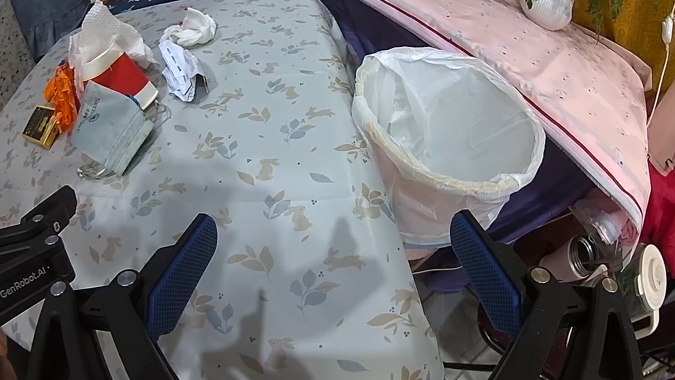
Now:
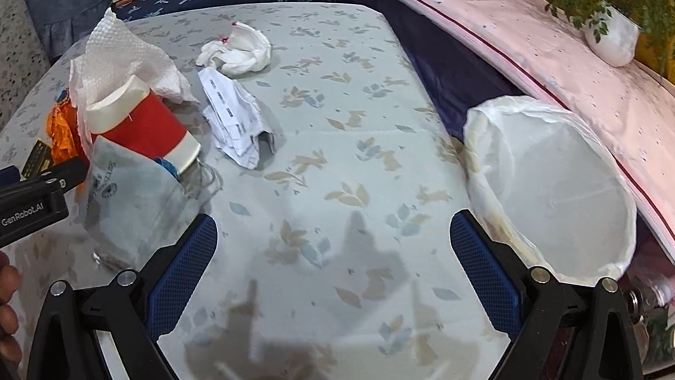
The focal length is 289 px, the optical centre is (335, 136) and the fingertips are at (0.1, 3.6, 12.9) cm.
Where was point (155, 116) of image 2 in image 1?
[128, 69]
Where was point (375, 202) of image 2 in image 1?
[274, 118]
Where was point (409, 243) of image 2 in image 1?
[295, 143]
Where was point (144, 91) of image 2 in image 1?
[120, 51]
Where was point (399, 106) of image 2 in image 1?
[306, 58]
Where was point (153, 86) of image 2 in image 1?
[127, 51]
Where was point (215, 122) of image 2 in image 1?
[169, 76]
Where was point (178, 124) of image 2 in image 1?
[144, 77]
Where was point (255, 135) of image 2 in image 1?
[192, 77]
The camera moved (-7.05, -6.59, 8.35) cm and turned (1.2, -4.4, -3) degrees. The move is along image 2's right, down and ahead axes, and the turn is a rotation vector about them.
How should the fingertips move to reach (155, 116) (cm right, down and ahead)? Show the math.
Same point in image 1: (128, 69)
Lens distortion: too large to triangulate
Depth by eye ≈ 18.8 cm
Right of the camera ≈ -13.6 cm
Down from the camera ≈ -1.5 cm
From the fingertips = (right, down, depth) − fingertips = (-13.6, -1.5, 18.8) − (0.1, 3.6, 12.9) = (-13.7, -5.1, 5.9) cm
Is that point where the fingertips would close? no
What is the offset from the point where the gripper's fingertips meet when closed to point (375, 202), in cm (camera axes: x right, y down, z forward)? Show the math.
Same point in image 1: (274, 118)
Lens distortion: small
With the camera's turn undone = (274, 118) rotated by (-1.2, 4.4, 3) degrees = (298, 122)
Shift in y = 122 − 202 = -80 px
Pixels from centre = 122 − 136 = -14 px
Depth = (focal length × move down − pixels from centre × move ahead) / shift = (289 × (-6.59) − (-14) × 8.35) / (-80) = (-1904.51 − (-116.9)) / (-80) = -1787.61 / (-80) = 22.3 cm
Right of the camera = (x − centre x) × depth / focal length = (375 − 335) × 22.3 / 289 = 3.1 cm
Down from the camera = (y − centre y) × depth / focal length = (202 − 136) × 22.3 / 289 = 5.1 cm
From the fingertips = (right, down, depth) − fingertips = (3.1, 5.1, 22.3) − (0.1, 3.6, 12.9) = (3.0, 1.5, 9.4) cm
Is that point where the fingertips would close? no
